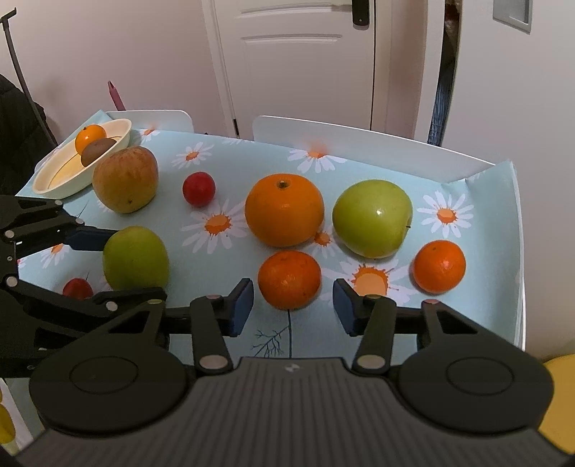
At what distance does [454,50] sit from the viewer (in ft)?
0.675

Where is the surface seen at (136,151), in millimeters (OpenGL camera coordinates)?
(-150, 67, -224)

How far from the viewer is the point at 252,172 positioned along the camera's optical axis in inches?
10.81

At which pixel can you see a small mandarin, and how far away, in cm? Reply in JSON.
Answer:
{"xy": [289, 279], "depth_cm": 14.8}

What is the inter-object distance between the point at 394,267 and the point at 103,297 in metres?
0.192

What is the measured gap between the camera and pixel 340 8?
0.801 m

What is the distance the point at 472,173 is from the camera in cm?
21.4

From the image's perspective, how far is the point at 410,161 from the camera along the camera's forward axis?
24.2 cm

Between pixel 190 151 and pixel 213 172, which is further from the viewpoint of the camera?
pixel 190 151

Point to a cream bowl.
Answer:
[50, 181]

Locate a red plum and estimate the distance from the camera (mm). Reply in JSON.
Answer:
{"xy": [198, 189], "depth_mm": 233}

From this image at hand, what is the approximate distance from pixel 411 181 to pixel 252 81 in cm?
123.2

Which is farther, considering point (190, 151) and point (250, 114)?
point (250, 114)

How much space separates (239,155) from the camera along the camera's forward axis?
0.300 metres

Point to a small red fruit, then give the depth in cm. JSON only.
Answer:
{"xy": [76, 288], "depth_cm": 15.8}

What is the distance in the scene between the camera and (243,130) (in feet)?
4.903

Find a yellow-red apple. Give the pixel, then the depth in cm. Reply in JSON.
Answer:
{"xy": [126, 179], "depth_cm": 21.5}

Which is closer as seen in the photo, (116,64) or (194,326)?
(194,326)

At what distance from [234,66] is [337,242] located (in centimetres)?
132.8

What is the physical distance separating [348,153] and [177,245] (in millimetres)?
190

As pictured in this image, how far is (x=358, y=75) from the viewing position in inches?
38.77

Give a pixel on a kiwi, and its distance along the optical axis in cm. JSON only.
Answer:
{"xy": [98, 151], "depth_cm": 30.2}

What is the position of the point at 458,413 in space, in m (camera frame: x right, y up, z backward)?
(0.033, -0.038, -0.034)
